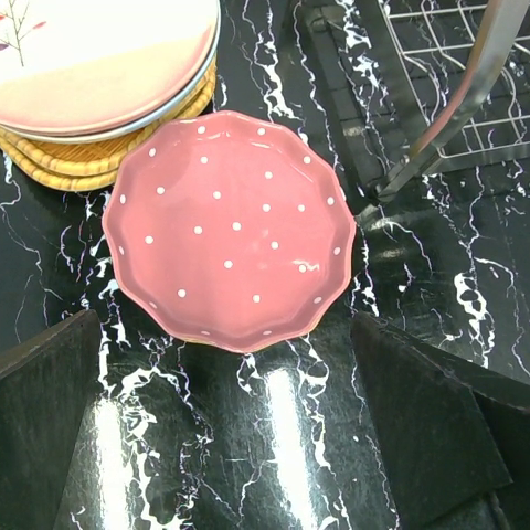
TCP approach offset of the pink dotted plate at column 229, row 225 (millimeters): 169
fingertips → the dish rack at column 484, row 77 (millimeters): 228
